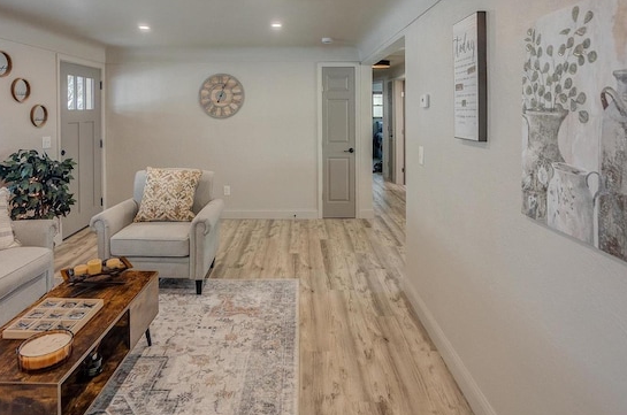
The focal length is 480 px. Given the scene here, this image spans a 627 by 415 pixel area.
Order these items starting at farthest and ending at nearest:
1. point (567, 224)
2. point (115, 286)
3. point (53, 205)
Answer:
point (53, 205), point (115, 286), point (567, 224)

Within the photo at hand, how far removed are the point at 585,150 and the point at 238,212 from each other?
5837 millimetres

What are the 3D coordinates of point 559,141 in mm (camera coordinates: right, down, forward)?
(716, -190, 1423)

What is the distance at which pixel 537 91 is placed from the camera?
5.17 ft

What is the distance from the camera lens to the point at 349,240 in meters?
5.58

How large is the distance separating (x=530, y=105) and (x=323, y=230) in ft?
15.0

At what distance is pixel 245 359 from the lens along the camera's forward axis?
270cm

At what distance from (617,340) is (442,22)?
2.15 meters

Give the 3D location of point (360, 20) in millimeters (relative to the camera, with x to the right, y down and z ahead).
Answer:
(450, -1792, 4667)

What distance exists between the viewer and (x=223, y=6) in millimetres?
4123

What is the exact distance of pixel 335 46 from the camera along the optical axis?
20.9 ft

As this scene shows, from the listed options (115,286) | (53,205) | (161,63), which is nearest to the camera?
(115,286)

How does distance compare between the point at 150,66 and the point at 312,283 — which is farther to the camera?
the point at 150,66

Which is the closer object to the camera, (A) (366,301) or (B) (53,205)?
(A) (366,301)

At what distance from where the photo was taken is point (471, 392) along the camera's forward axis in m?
2.28

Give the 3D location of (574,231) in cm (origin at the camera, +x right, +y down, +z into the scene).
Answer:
(73, 7, 136)

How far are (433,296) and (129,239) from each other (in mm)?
2241

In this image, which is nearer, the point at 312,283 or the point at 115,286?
the point at 115,286

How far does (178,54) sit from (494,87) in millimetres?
5415

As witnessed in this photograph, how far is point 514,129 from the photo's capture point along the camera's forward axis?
182 centimetres

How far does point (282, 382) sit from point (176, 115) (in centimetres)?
506

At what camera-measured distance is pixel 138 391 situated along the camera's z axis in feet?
7.72

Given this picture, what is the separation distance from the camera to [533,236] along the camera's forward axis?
5.49 ft
